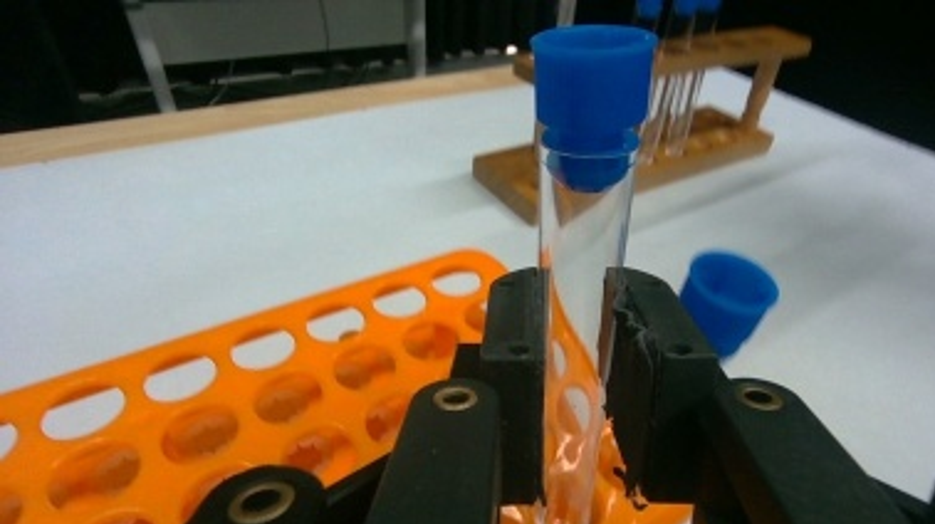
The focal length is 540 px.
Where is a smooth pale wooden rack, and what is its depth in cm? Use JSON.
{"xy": [725, 139], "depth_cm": 41.2}
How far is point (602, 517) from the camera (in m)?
0.130
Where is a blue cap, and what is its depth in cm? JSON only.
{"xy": [730, 292], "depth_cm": 9.9}
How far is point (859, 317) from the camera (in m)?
0.282
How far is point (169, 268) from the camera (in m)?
0.255
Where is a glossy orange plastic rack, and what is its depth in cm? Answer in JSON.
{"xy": [283, 389], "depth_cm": 15.3}
